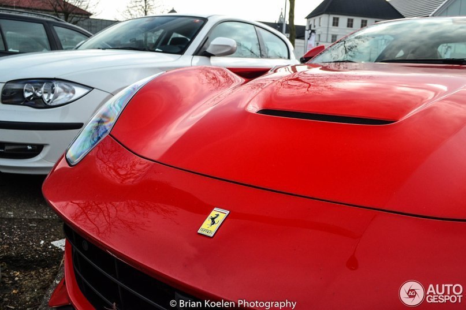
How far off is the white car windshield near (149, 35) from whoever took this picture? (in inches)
roughly 187.6 in

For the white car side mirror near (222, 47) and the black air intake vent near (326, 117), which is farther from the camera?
the white car side mirror

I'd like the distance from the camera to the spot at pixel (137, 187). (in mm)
roughly 2264 mm

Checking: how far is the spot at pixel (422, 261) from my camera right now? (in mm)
roughly 1925 mm

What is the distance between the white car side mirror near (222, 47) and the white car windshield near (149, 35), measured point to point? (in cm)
roughly 78.0 cm

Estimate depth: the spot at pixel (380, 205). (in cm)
roughly 203.0 cm

